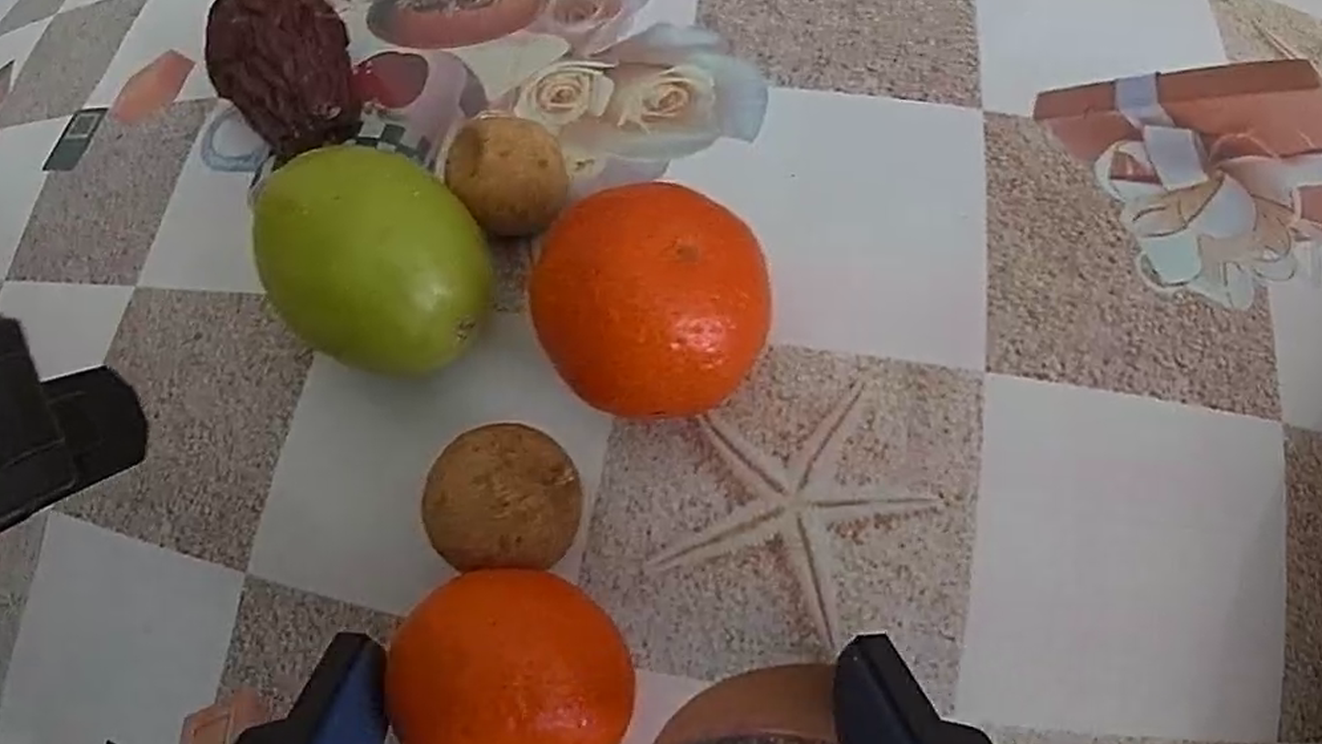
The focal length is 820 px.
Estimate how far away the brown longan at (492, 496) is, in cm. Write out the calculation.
True span: about 2.6 cm
Edge pixels: (421, 498), (584, 495)
Span in the image = sqrt((584 - 421)^2 + (498 - 495)^2) = 163 px
Distance = focal length * true span / span in the image = 820 * 2.6 / 163 = 13.1 cm
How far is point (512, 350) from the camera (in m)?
0.15
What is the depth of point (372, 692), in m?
0.11
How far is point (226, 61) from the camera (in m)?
0.17
